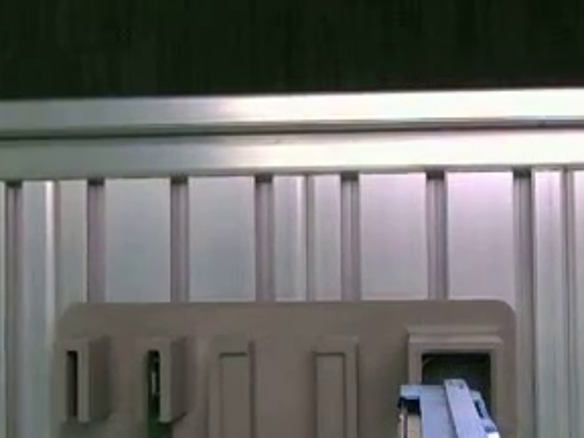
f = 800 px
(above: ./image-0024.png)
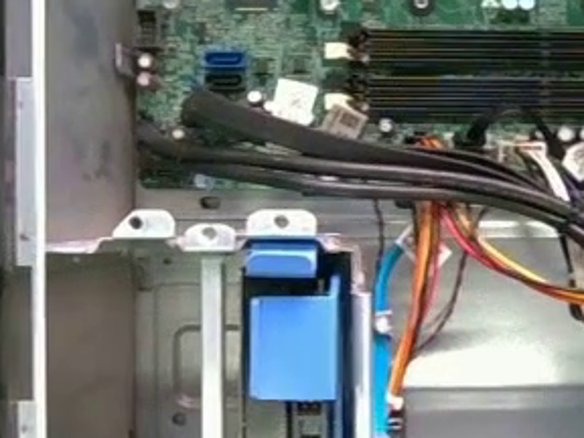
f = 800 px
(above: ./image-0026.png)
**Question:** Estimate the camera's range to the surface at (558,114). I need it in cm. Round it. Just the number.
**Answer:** 33

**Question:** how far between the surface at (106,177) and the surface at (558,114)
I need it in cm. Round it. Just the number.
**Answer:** 19

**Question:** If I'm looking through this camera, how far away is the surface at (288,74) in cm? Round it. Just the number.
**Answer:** 35

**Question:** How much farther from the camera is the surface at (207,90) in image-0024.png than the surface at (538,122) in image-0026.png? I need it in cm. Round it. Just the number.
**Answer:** 89

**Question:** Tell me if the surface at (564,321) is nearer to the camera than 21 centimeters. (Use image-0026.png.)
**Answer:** Nope

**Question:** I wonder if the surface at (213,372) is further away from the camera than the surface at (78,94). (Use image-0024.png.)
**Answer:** Nope

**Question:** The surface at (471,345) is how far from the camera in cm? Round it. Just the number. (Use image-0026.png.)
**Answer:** 35

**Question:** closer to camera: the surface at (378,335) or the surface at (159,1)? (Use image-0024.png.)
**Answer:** surface at (378,335)

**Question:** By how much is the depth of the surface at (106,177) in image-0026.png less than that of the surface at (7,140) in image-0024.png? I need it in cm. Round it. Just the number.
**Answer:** 8

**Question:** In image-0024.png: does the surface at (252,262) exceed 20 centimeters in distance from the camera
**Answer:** Yep

